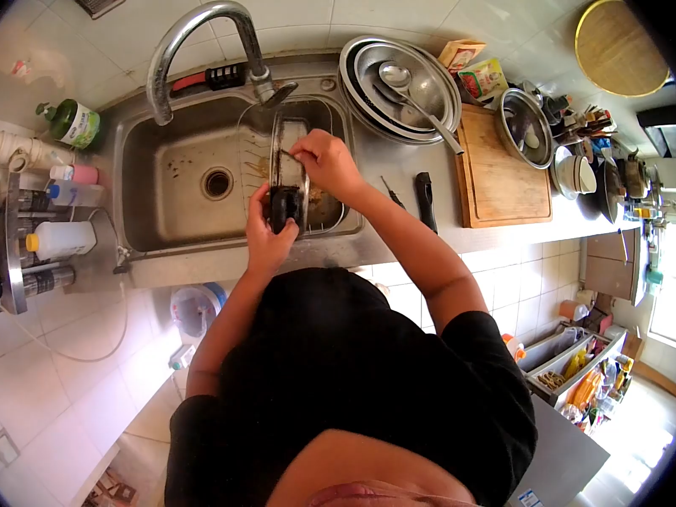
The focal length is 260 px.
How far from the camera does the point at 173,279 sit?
1.779 ft

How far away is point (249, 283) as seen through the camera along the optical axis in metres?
0.358

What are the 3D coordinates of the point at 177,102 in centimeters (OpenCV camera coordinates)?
(-39.3, -38.7, 47.4)

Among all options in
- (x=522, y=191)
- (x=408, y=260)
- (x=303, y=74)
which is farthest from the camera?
(x=522, y=191)

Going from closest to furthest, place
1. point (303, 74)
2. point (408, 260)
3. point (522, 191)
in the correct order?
1. point (408, 260)
2. point (303, 74)
3. point (522, 191)

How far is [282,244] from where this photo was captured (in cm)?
36.1

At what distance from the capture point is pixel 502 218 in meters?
0.609

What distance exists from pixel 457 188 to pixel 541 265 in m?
1.844

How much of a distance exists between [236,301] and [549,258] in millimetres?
2478

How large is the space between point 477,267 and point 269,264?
160.1 centimetres

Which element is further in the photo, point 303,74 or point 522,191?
point 522,191

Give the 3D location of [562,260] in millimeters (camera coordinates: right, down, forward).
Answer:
(2128, 40, 1747)

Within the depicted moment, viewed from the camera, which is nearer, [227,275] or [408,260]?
[408,260]

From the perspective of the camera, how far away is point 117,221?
19.90 inches

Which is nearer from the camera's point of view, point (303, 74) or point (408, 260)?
point (408, 260)

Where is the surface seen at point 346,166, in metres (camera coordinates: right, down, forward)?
(0.012, -0.115, 0.329)

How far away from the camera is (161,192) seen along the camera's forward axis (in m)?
0.693

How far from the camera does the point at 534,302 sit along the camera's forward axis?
1711 millimetres

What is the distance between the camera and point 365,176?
0.578 m

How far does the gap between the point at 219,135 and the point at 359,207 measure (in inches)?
26.36

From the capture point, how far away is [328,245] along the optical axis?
1.911ft

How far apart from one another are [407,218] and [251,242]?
0.224m

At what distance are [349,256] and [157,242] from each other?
0.607 meters
